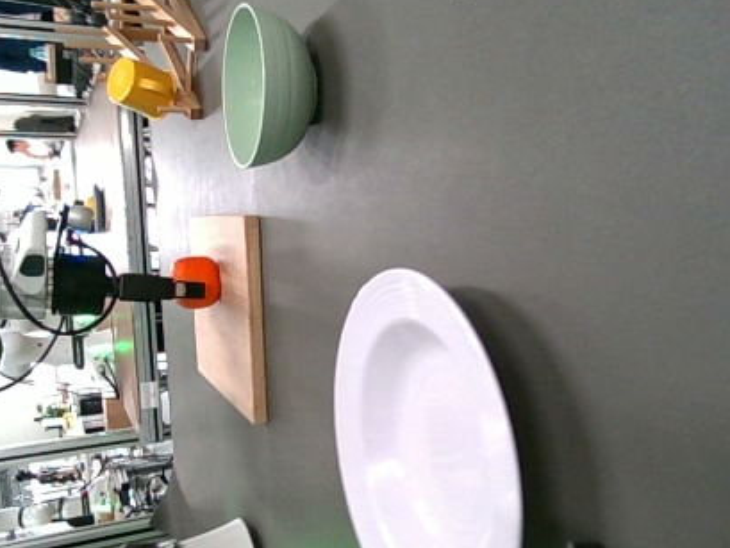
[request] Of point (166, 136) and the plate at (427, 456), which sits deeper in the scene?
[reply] Point (166, 136).
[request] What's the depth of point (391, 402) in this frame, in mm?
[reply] Depth: 463 millimeters.
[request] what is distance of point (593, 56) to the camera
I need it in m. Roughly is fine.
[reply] I'd say 0.30 meters.
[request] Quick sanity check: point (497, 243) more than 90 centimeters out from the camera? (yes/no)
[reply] no
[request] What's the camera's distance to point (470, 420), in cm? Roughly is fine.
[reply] Close to 38 centimeters.
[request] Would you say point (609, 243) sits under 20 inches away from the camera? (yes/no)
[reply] yes
